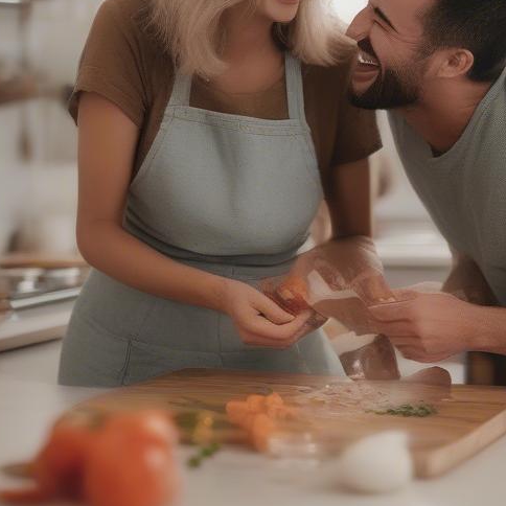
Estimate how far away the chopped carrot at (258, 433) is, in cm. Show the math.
Opposite edges: (261, 406), (261, 453)
Real size ≈ 4.7 cm
Apparent size = 453 - 406 = 47 px
Focal length ≈ 1250 px
Distance from the camera = focal length × real size / apparent size = 1250 × 4.7 / 47 = 125.0 cm
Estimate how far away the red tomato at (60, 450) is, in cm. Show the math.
Opposite edges: (72, 413), (52, 497)
Real size ≈ 7.4 cm
Apparent size = √((72 - 52)² + (497 - 413)²) = 86 px
Distance from the camera = focal length × real size / apparent size = 1250 × 7.4 / 86 = 107.6 cm
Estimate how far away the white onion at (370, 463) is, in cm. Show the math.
Opposite edges: (336, 466), (413, 467)
Real size ≈ 6.9 cm
Apparent size = √((413 - 336)² + (467 - 466)²) = 77 px
Distance from the camera = focal length × real size / apparent size = 1250 × 6.9 / 77 = 112.0 cm
